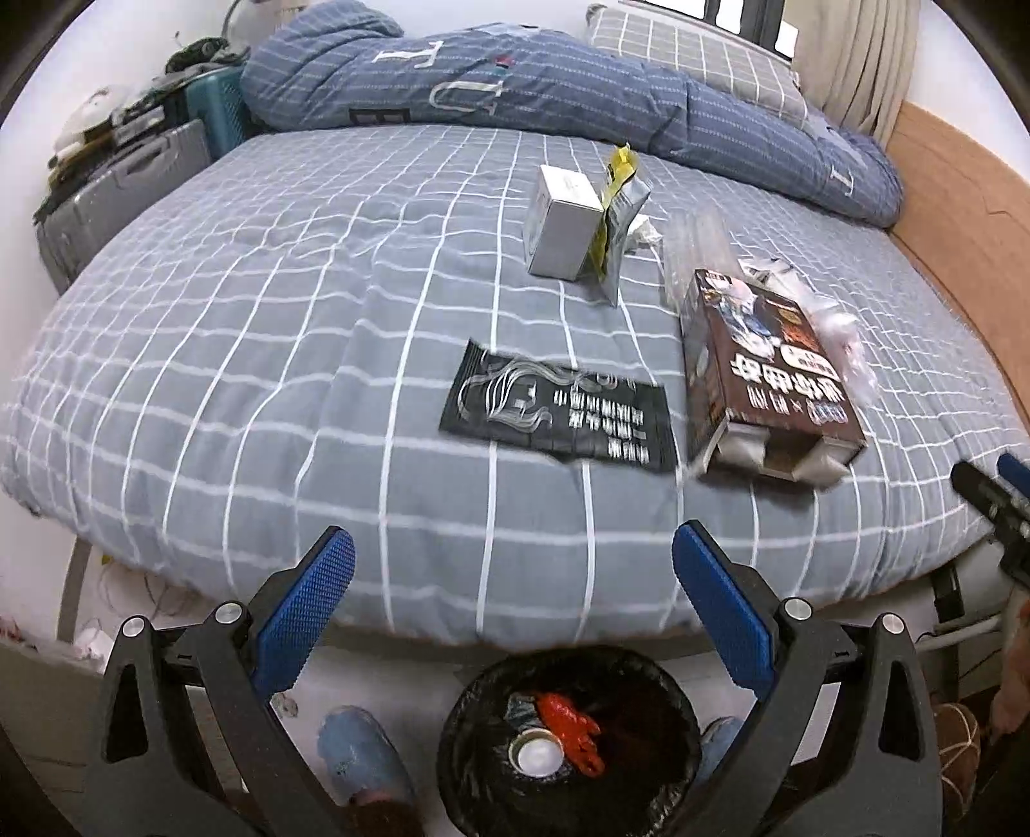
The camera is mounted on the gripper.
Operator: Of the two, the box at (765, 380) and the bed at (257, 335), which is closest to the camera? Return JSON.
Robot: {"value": "box"}
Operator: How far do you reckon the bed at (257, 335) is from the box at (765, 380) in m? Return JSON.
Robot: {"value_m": 0.309}
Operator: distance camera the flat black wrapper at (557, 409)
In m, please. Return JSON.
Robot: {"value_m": 0.199}
